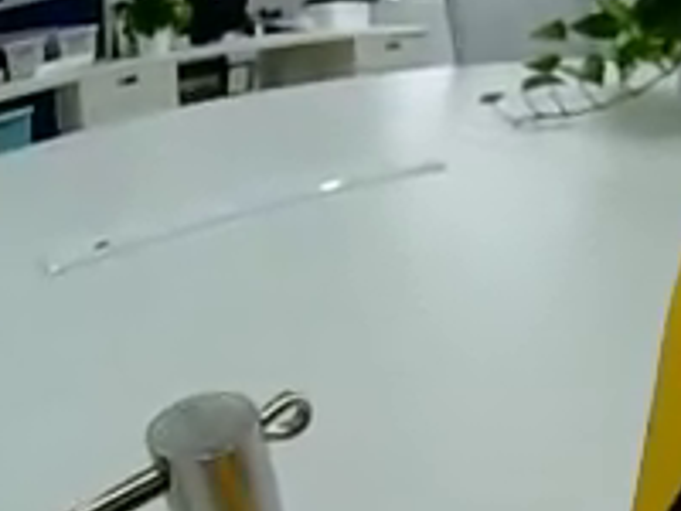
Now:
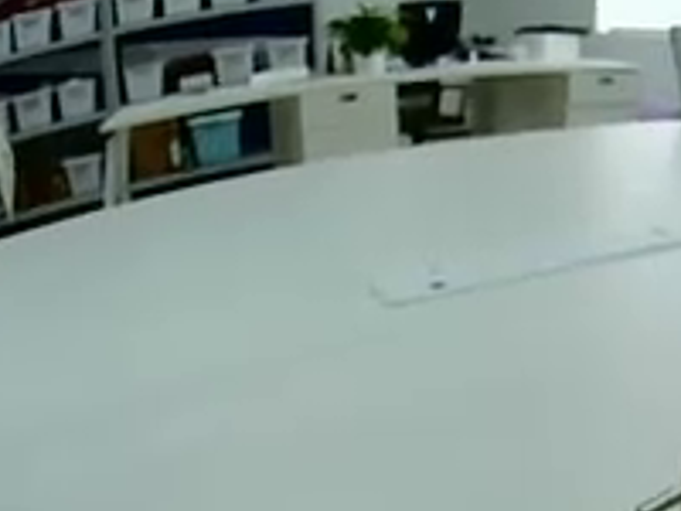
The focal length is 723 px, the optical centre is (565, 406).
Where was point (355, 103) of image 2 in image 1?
[135, 86]
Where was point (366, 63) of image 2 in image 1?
[149, 44]
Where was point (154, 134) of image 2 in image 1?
out of view
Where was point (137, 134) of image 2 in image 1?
out of view
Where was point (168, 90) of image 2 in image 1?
out of view
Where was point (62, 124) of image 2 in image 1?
out of view
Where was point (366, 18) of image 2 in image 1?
out of view
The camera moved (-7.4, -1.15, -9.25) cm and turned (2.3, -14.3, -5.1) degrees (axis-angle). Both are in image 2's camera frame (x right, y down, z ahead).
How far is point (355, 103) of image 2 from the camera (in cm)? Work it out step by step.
In image 1: (135, 86)
Lens distortion: too large to triangulate
Depth ≈ 257.8 cm
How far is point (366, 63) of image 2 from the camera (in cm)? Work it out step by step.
In image 1: (149, 44)
Lens distortion: too large to triangulate
Depth ≈ 295.2 cm
